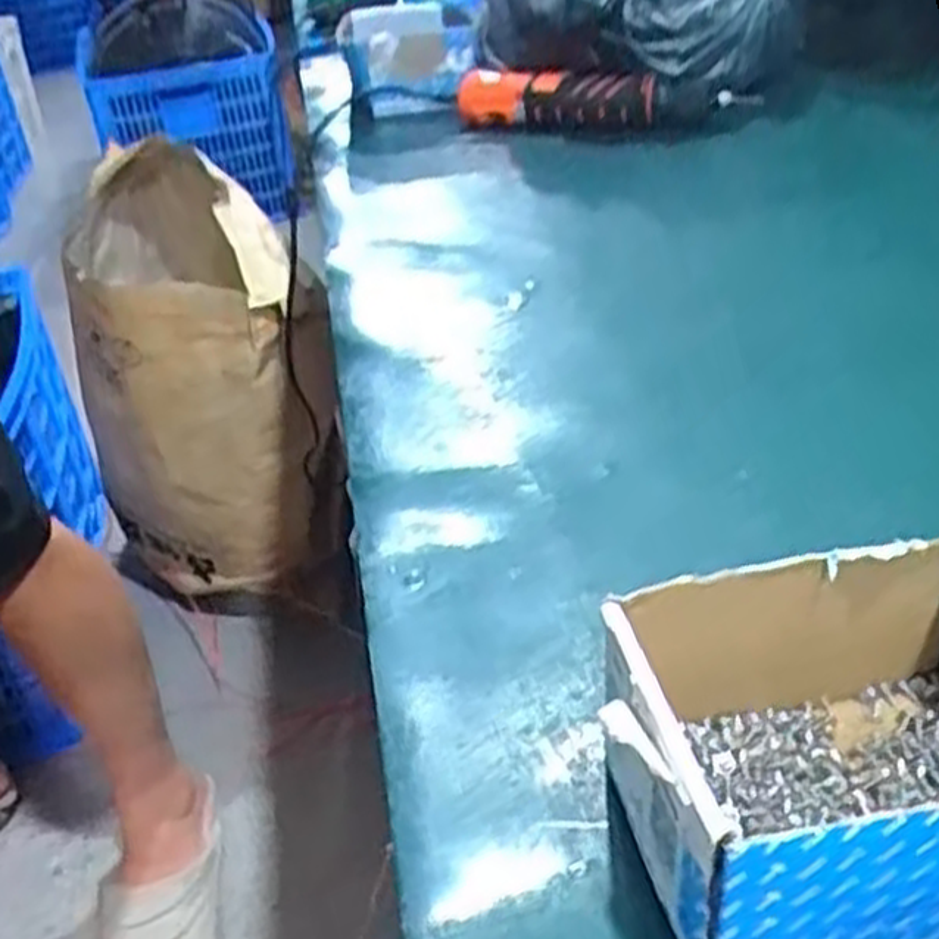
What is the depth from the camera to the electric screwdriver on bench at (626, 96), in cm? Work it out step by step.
Edge pixels: (456, 96), (761, 108)
Actual size across the line of sight ≈ 24.7 cm
Apparent size = sqrt((761 - 456)^2 + (108 - 96)^2) = 305 px
Focal length ≈ 1110 px
Distance from the camera = focal length * actual size / apparent size = 1110 * 24.7 / 305 = 89.9 cm
